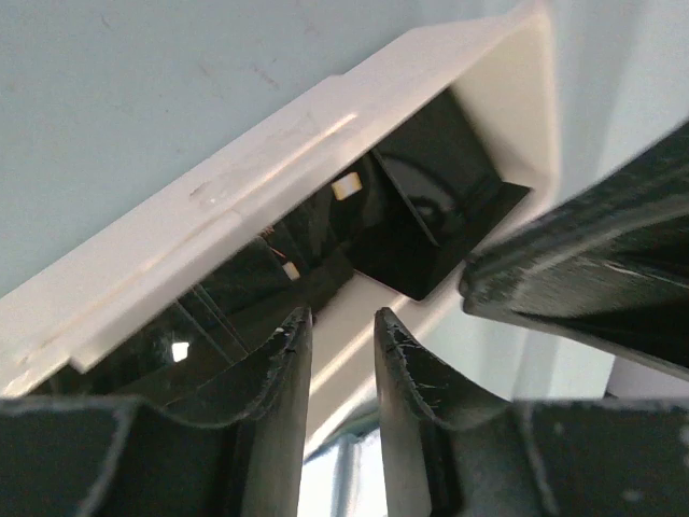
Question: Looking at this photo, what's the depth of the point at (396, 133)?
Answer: The depth at the point at (396, 133) is 198 mm.

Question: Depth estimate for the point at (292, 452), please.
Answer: In this image, the depth of the point at (292, 452) is roughly 97 mm.

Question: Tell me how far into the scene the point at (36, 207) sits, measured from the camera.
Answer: From the lens, the point at (36, 207) is about 143 mm away.

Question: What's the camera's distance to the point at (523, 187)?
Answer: By my estimate, the point at (523, 187) is 219 mm from the camera.

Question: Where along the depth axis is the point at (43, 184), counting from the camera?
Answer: The point at (43, 184) has a depth from the camera of 143 mm.

